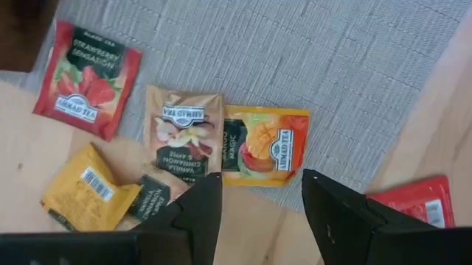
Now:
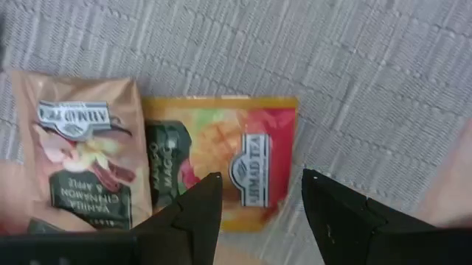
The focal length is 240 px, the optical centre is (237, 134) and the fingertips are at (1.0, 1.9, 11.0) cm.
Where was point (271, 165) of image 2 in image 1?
[294, 147]
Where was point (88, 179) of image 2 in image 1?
[184, 152]
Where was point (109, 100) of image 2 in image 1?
[205, 106]
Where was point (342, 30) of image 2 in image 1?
[336, 74]
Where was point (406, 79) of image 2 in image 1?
[369, 102]
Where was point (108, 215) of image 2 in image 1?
[192, 174]
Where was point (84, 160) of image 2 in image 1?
[182, 140]
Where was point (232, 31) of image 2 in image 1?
[275, 70]
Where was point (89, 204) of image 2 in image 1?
[181, 167]
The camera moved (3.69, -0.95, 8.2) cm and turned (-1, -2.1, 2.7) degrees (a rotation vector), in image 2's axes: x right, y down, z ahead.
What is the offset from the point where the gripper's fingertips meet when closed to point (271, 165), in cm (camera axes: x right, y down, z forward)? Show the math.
Match in image 1: (294, 147)
Lens distortion: small
With the camera's turn undone = (294, 147) rotated by (1, 2.1, -2.7) degrees = (304, 140)
Shift in x = 304 - 271 = 33 px
Pixels from centre = 304 - 237 = 67 px
Depth = (focal length * move right - pixels from centre * move ahead) / shift = (240 * 3.69 - 67 * 8.2) / 33 = (885.6 - 549.4) / 33 = 336.2 / 33 = 10.2 cm
Right of the camera = (x - centre x) * depth / focal length = (271 - 237) * 10.2 / 240 = 1.4 cm
Down from the camera = (y - centre y) * depth / focal length = (165 - 134) * 10.2 / 240 = 1.3 cm
Offset = (right, down, depth) - fingertips = (1.4, 1.3, 10.2) - (1.0, 1.9, 11.0) = (0.4, -0.6, -0.8) cm
If I closed now, would that point be between the fingertips? yes
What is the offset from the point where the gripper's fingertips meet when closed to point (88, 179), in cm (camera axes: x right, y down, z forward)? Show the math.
Match in image 1: (184, 152)
Lens distortion: small
With the camera's turn undone = (184, 152) rotated by (1, 2.1, -2.7) degrees = (194, 150)
Shift in x = 194 - 88 = 106 px
Pixels from centre = 194 - 237 = -43 px
Depth = (focal length * move right - pixels from centre * move ahead) / shift = (240 * 3.69 - (-43) * 8.2) / 106 = (885.6 - (-352.6)) / 106 = 1238.2 / 106 = 11.7 cm
Right of the camera = (x - centre x) * depth / focal length = (88 - 237) * 11.7 / 240 = -7.3 cm
Down from the camera = (y - centre y) * depth / focal length = (179 - 134) * 11.7 / 240 = 2.2 cm
Offset = (right, down, depth) - fingertips = (-7.3, 2.2, 11.7) - (1.0, 1.9, 11.0) = (-8.3, 0.3, 0.7) cm
If I closed now, would that point be between the fingertips? no
